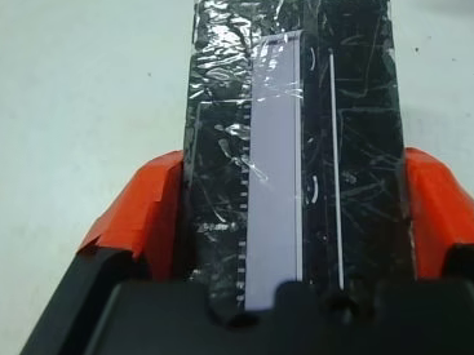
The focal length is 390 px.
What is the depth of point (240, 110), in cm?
11.2
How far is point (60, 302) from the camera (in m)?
0.069
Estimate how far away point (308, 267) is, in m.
0.094
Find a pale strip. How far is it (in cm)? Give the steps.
Position in the image: (273, 167)
Endpoints: (249, 171), (301, 171)
Span in the image = 301 − 249 = 52 px
Actual span ≈ 1.4 cm
Depth = focal length × actual span / span in the image = 390 × 1.4 / 52 = 10.5 cm
